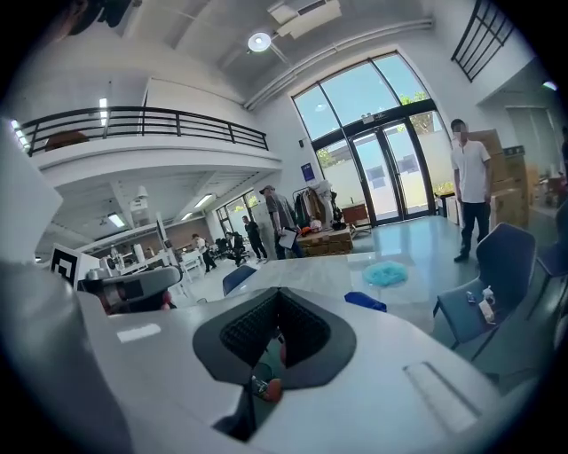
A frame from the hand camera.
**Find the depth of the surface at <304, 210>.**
3.19 meters.

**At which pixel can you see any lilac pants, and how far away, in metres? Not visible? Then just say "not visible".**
not visible

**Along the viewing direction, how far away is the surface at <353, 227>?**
2.35 meters.

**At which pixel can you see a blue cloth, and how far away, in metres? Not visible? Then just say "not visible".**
<366, 302>, 0.41 meters

